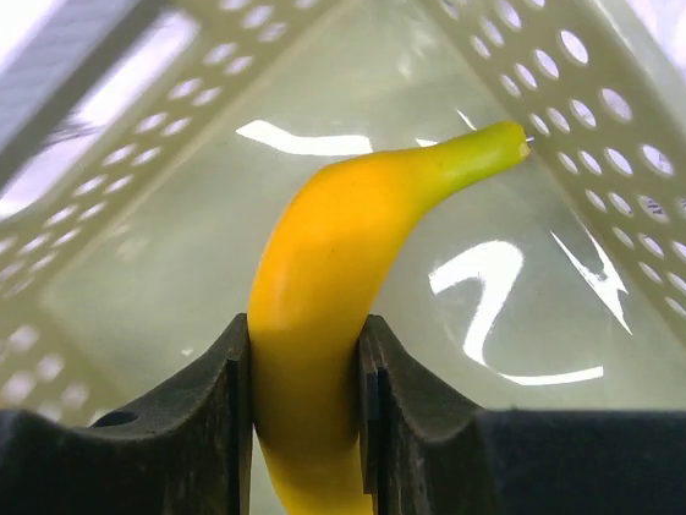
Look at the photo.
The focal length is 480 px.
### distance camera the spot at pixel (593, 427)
approx. 1.3 inches

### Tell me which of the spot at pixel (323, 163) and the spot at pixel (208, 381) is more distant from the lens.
the spot at pixel (323, 163)

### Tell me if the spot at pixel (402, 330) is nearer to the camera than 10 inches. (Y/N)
Y

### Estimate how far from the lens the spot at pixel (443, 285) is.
approx. 7.3 inches

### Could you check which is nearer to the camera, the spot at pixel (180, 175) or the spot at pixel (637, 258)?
the spot at pixel (637, 258)

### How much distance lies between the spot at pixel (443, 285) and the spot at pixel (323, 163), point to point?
approx. 2.6 inches

